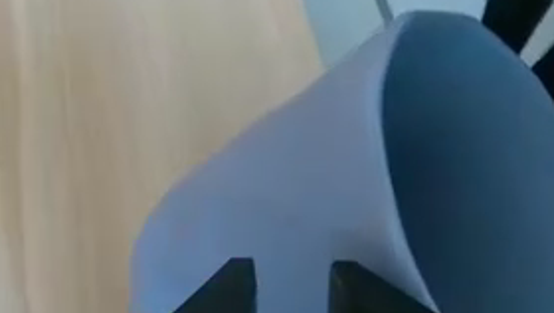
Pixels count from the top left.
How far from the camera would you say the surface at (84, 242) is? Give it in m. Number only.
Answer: 0.173
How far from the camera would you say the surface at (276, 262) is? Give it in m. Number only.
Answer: 0.123
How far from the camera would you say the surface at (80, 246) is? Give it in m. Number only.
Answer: 0.171
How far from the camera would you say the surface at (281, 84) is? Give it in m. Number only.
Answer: 0.253
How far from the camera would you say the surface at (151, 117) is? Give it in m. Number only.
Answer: 0.203
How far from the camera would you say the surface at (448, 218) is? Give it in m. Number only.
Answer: 0.178
